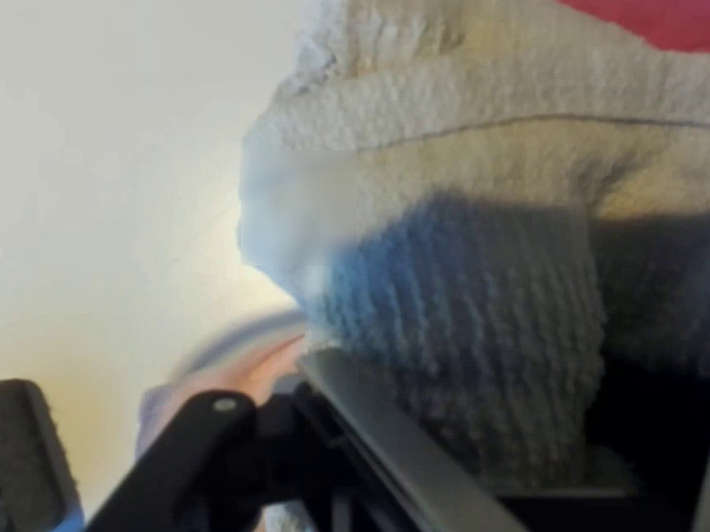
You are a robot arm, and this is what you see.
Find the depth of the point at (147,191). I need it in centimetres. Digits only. 19.4
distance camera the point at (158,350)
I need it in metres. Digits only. 0.196
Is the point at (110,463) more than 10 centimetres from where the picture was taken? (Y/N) Y.
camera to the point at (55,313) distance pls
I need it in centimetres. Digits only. 20.1
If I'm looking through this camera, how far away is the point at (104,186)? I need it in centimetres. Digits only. 19.6
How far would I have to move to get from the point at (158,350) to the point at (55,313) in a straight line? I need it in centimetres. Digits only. 3.8
